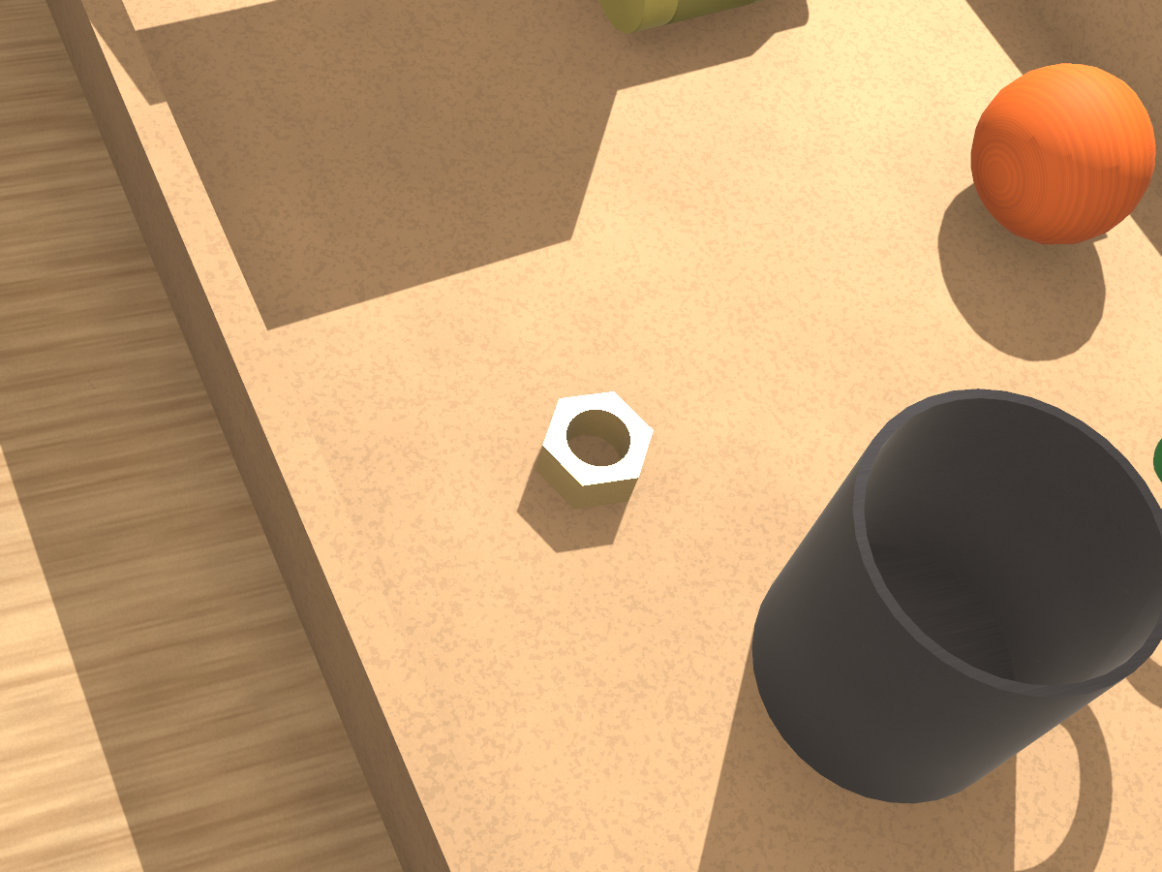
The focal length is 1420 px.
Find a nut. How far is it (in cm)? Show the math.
Pixel: (605, 425)
Endpoints: (574, 509), (613, 391)
Apparent size = sqrt((613 - 574)^2 + (509 - 391)^2) = 124 px
Real size: about 4.1 cm
Distance = focal length * real size / apparent size = 1420 * 4.1 / 124 = 47.0 cm
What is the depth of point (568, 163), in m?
0.529
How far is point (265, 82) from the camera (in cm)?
52.5
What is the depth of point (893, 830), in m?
0.423
